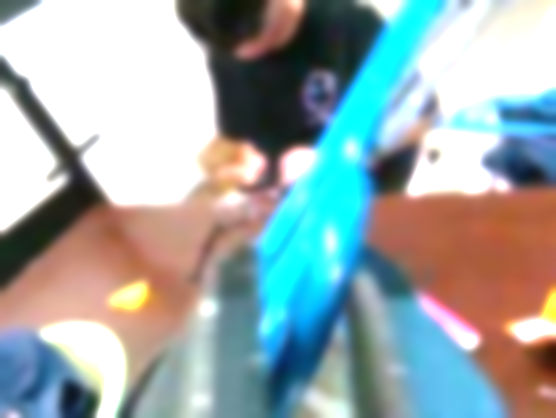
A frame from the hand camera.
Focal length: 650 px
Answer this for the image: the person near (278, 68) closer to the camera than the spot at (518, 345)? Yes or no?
No.
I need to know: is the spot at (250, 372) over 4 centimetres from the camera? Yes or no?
Yes.
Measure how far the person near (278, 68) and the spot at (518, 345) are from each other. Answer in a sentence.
The straight-line distance between the person near (278, 68) and the spot at (518, 345) is 84.6 centimetres.
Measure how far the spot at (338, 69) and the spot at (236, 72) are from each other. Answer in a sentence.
The direct distance between the spot at (338, 69) and the spot at (236, 72) works out to 23.1 centimetres.
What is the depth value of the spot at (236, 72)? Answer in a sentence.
The camera is separated from the spot at (236, 72) by 132.9 centimetres.
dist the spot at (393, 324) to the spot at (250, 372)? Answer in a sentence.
The distance separating the spot at (393, 324) and the spot at (250, 372) is roughly 2.0 centimetres.
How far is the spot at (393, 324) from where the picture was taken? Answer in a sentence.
From where the picture was taken, the spot at (393, 324) is about 8.4 centimetres away.
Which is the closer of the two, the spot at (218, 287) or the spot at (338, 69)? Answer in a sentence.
Of the spot at (218, 287) and the spot at (338, 69), nearest the camera position is the spot at (218, 287).
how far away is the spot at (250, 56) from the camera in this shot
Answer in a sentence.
In camera coordinates, the spot at (250, 56) has a depth of 123.7 centimetres.
